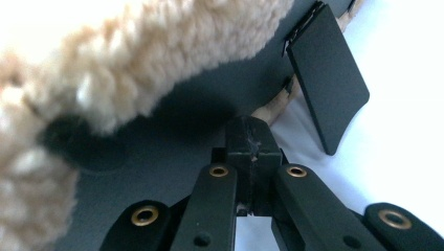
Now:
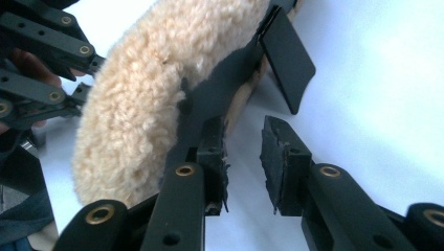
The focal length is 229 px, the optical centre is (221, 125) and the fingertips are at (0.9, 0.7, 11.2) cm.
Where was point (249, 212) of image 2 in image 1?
out of view
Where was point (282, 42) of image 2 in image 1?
[322, 55]
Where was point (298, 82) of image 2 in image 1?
[341, 112]
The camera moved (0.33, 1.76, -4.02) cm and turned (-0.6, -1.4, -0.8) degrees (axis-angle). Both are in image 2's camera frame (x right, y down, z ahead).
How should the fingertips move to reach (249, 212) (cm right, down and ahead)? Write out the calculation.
Same point in image 1: out of view, so can't triangulate
Estimated depth ≈ 15.3 cm
Right of the camera = (x − centre x) × depth / focal length = (249 − 221) × 15.3 / 229 = 1.9 cm
Down from the camera = (y − centre y) × depth / focal length = (212 − 125) × 15.3 / 229 = 5.8 cm
From the fingertips = (right, down, depth) − fingertips = (1.9, 5.8, 15.3) − (0.9, 0.7, 11.2) = (1.0, 5.1, 4.1) cm
Is that point where the fingertips would close? no
